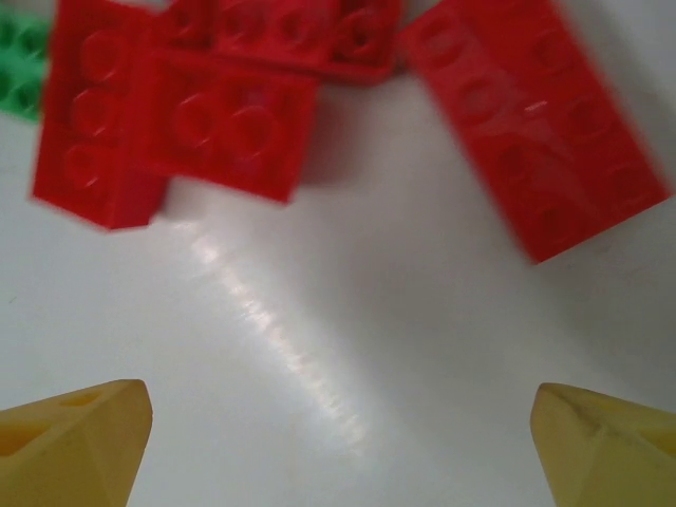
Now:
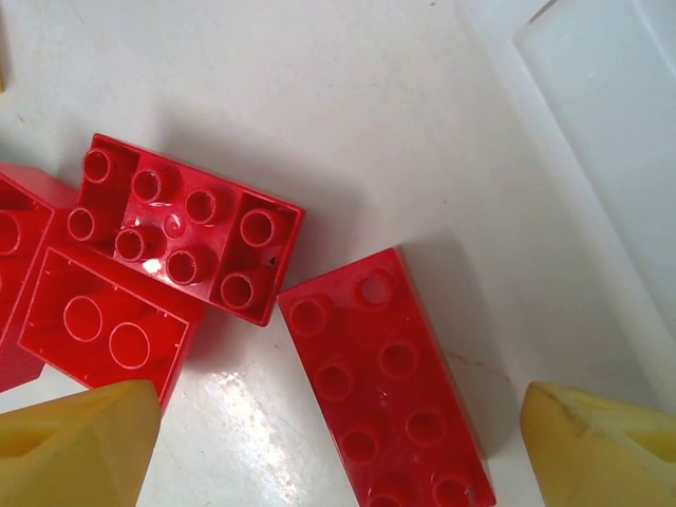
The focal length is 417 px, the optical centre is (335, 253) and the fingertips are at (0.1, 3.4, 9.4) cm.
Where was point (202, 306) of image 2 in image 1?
[314, 78]
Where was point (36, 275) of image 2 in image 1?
[143, 86]
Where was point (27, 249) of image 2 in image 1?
[126, 67]
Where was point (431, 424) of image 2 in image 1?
[594, 112]
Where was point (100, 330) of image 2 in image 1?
[218, 124]
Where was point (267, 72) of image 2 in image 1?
out of view
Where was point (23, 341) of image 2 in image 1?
[144, 160]
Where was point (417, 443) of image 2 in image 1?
[579, 135]
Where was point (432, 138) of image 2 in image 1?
out of view
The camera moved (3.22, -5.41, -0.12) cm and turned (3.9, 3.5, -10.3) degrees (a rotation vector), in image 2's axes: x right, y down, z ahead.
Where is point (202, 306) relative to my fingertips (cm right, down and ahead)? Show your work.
Match in image 1: (314, 78)
Lens distortion: small
Without the rotation = (314, 78) rotated by (-3.9, -3.5, 10.3) degrees = (318, 107)
Shift in y = 107 - 306 = -199 px
Pixels from centre = 107 - 253 = -146 px
Depth = (focal length * move down - pixels from centre * move ahead) / shift = (417 * (-5.41) - (-146) * (-0.12)) / (-199) = (-2255.97 - 17.52) / (-199) = -2273.49 / (-199) = 11.4 cm
Right of the camera = (x - centre x) * depth / focal length = (202 - 335) * 11.4 / 417 = -3.6 cm
Down from the camera = (y - centre y) * depth / focal length = (306 - 253) * 11.4 / 417 = 1.4 cm
Offset = (right, down, depth) - fingertips = (-3.6, 1.4, 11.4) - (0.1, 3.4, 9.4) = (-3.7, -2.0, 2.0) cm
Is that point where the fingertips would close? no
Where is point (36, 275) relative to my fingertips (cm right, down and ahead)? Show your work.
Match in image 1: (143, 86)
Lens distortion: small
Without the rotation = (143, 86) rotated by (-3.9, -3.5, 10.3) degrees = (148, 80)
Shift in y = 80 - 275 = -195 px
Pixels from centre = 80 - 253 = -173 px
Depth = (focal length * move down - pixels from centre * move ahead) / shift = (417 * (-5.41) - (-173) * (-0.12)) / (-195) = (-2255.97 - 20.76) / (-195) = -2276.73 / (-195) = 11.7 cm
Right of the camera = (x - centre x) * depth / focal length = (36 - 335) * 11.7 / 417 = -8.4 cm
Down from the camera = (y - centre y) * depth / focal length = (275 - 253) * 11.7 / 417 = 0.6 cm
Offset = (right, down, depth) - fingertips = (-8.4, 0.6, 11.7) - (0.1, 3.4, 9.4) = (-8.5, -2.8, 2.3) cm
Is that point where the fingertips would close? no
